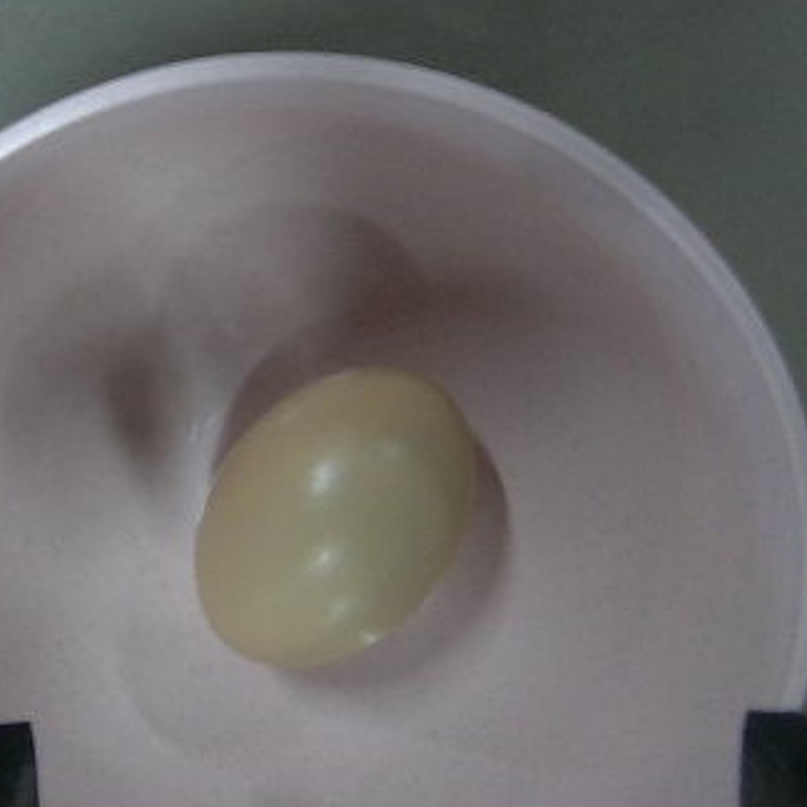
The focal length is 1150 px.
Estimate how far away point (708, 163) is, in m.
0.222
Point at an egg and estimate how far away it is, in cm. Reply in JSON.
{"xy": [337, 516], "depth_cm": 18.8}
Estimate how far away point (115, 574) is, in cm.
22.3
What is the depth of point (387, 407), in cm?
19.5
